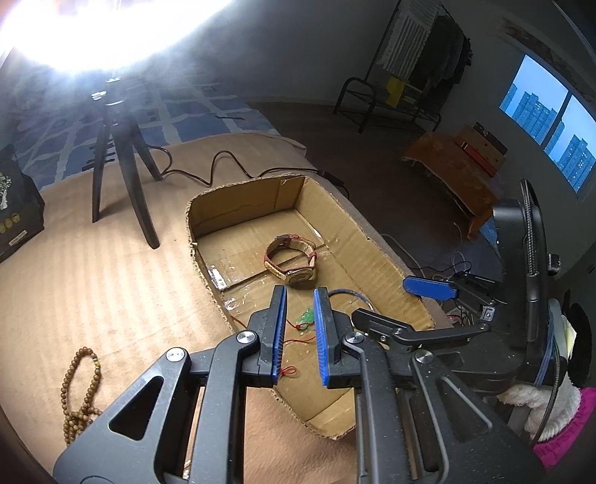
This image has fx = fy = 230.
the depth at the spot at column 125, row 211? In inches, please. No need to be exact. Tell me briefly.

10 in.

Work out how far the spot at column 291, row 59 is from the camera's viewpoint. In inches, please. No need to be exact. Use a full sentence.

The camera is 51 in from the spot at column 291, row 59.

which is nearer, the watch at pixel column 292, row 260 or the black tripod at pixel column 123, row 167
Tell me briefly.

the black tripod

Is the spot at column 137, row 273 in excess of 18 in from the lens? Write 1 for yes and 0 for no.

0

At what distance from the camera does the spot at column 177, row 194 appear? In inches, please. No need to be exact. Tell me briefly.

Around 12 in.

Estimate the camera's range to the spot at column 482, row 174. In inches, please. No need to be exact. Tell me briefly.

45 in from the camera.

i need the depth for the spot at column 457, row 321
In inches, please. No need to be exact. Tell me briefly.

26 in, roughly.

